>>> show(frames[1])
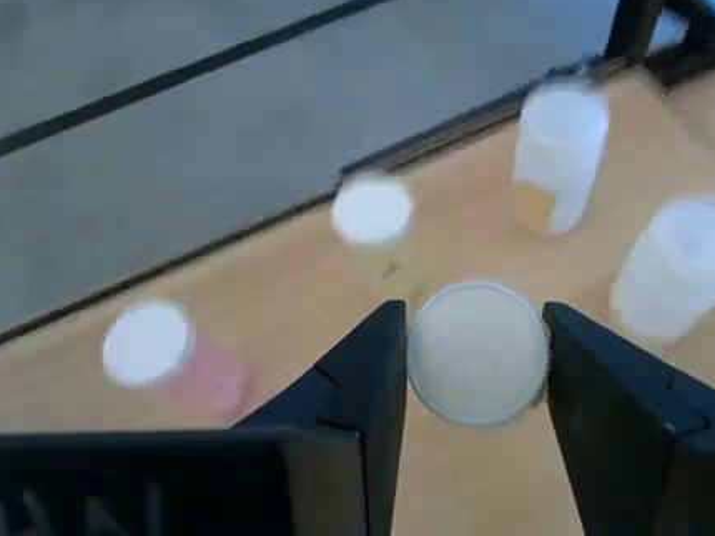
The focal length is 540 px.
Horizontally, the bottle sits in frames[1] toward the right.
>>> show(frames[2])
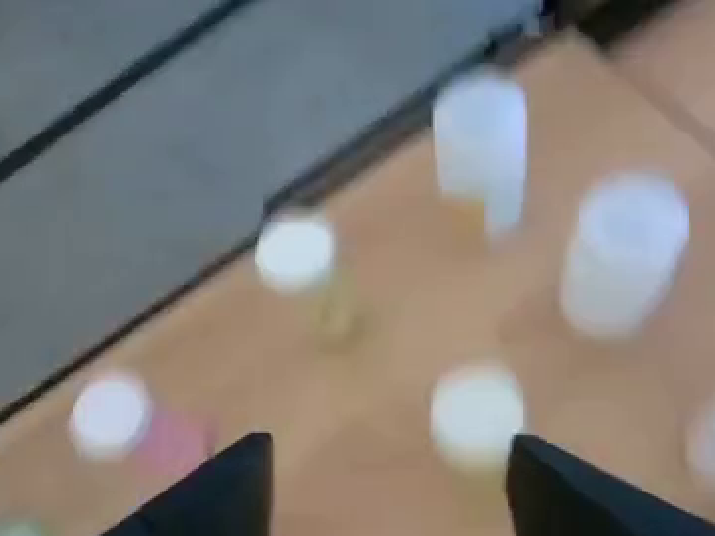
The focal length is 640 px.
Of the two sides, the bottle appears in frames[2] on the right.
